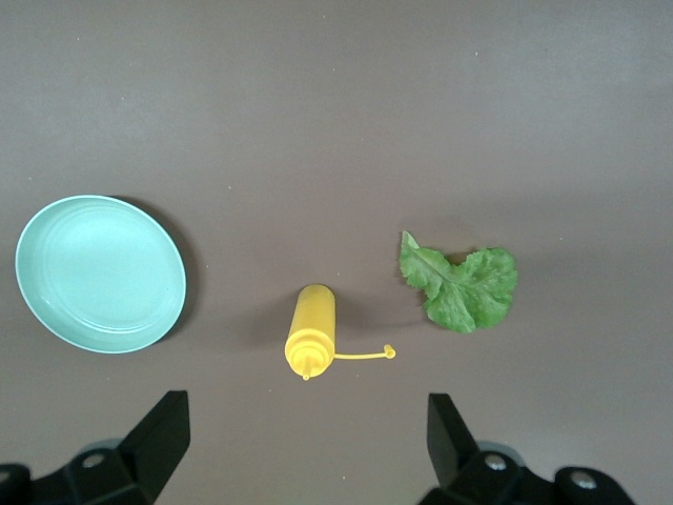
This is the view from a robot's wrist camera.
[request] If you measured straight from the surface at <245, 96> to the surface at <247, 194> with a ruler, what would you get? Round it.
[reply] 11 cm
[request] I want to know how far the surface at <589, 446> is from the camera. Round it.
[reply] 59 cm
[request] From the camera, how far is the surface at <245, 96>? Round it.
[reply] 45 cm
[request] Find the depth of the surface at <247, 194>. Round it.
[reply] 48 cm
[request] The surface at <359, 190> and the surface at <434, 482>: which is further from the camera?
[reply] The surface at <434, 482>
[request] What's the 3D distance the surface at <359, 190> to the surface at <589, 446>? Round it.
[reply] 50 cm
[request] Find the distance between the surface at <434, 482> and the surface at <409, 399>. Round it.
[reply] 15 cm
